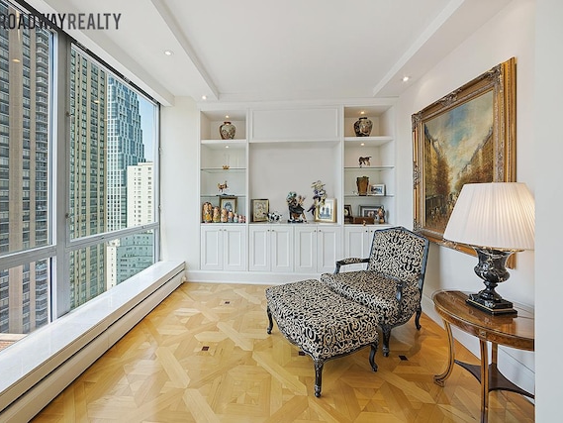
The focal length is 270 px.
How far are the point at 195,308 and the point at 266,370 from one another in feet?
4.71

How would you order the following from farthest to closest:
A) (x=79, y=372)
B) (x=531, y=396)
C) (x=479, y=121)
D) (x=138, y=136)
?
(x=138, y=136) → (x=479, y=121) → (x=79, y=372) → (x=531, y=396)

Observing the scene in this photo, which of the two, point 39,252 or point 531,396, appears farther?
point 39,252

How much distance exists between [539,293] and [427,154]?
2.33 m

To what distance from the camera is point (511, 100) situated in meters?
1.96

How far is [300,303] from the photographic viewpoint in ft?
7.27

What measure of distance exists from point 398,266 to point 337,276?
0.66 meters

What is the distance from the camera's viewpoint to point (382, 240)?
324 cm

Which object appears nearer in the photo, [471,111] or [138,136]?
[471,111]

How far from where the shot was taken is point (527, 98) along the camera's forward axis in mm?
1848

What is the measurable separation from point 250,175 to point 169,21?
2450 mm

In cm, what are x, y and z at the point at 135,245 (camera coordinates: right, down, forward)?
(-196, 45, 350)

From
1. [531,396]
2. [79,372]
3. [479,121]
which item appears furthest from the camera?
[479,121]

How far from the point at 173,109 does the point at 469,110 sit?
3734 millimetres

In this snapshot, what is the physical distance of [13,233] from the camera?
1.81 m

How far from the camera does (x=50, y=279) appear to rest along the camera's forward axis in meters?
2.16

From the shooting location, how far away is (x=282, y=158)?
440 cm

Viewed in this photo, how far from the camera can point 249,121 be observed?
158 inches

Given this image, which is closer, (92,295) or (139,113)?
(92,295)

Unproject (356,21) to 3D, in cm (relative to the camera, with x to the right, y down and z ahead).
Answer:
(63, -162, 232)

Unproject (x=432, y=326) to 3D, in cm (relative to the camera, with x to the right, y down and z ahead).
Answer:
(157, 119, 287)

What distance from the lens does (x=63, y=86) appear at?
7.37 feet

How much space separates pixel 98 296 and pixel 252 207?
2364 mm
